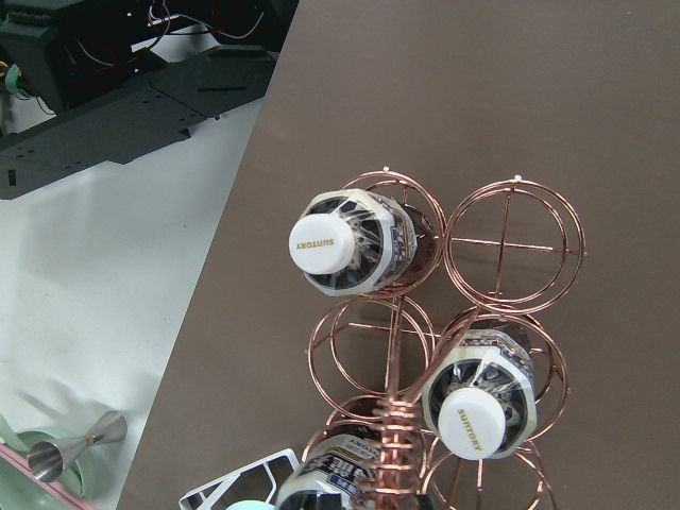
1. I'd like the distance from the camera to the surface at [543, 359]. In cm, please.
43.6 cm
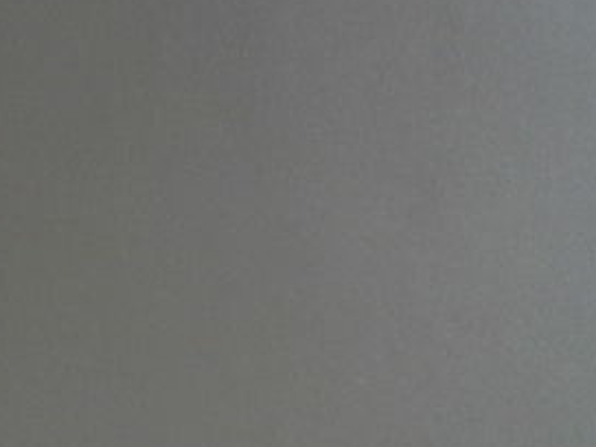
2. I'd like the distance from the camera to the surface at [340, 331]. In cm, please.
37.6 cm
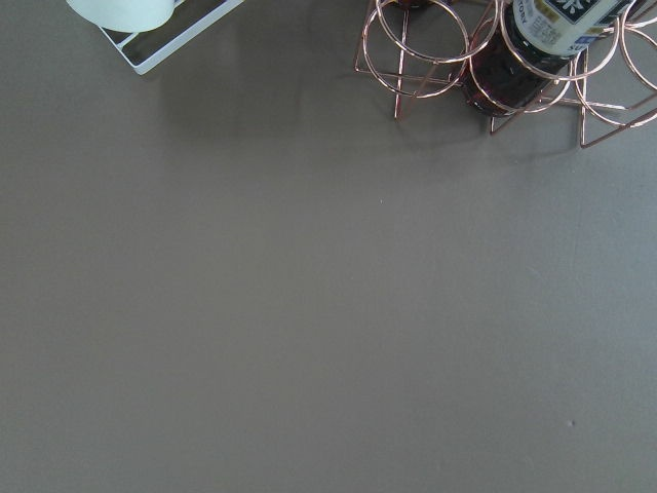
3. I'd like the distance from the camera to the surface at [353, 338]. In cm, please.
41.1 cm
